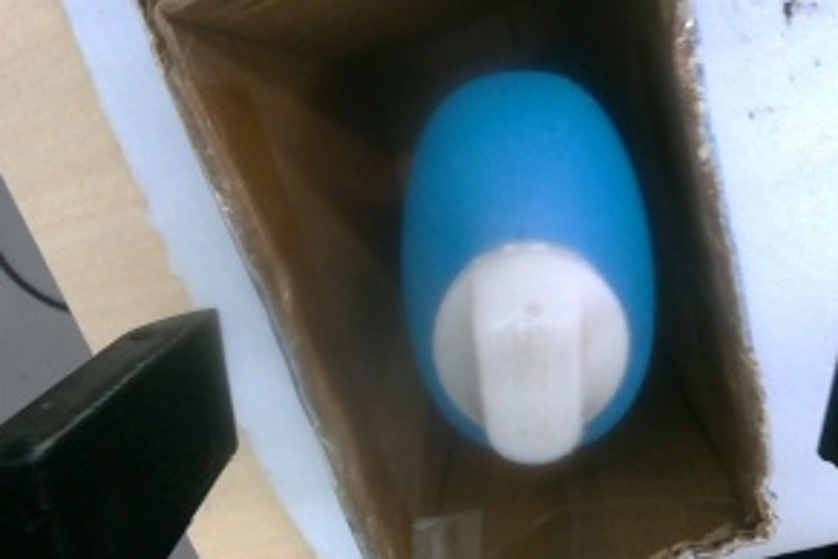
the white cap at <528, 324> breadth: 0.033 metres.
